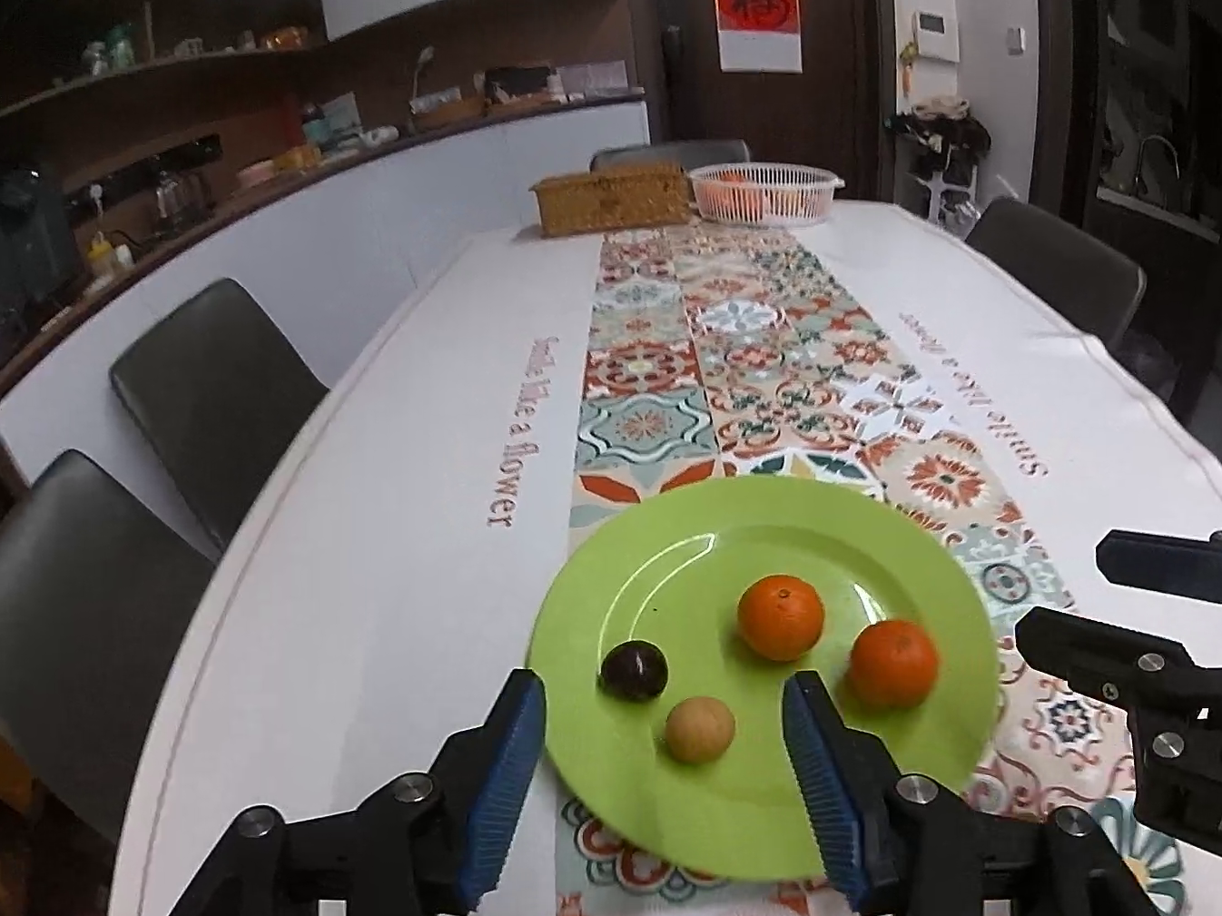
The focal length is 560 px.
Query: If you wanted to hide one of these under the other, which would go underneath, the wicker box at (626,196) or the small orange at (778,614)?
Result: the small orange
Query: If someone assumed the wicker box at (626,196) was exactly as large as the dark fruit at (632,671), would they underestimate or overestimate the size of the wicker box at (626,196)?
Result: underestimate
